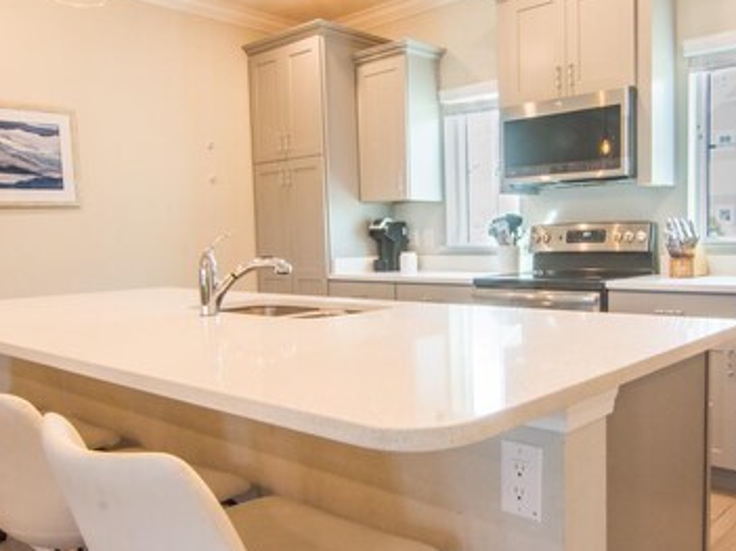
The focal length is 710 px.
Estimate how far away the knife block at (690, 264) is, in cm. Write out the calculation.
Edge pixels: (666, 263), (709, 263)
True size ≈ 20.7 cm
Apparent size = 709 − 666 = 43 px
Depth = focal length × true size / apparent size = 710 × 20.7 / 43 = 341.8 cm
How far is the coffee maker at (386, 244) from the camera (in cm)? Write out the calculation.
Edge pixels: (388, 217), (388, 272)
True size ≈ 36.5 cm
Apparent size = 272 − 217 = 55 px
Depth = focal length × true size / apparent size = 710 × 36.5 / 55 = 471.2 cm
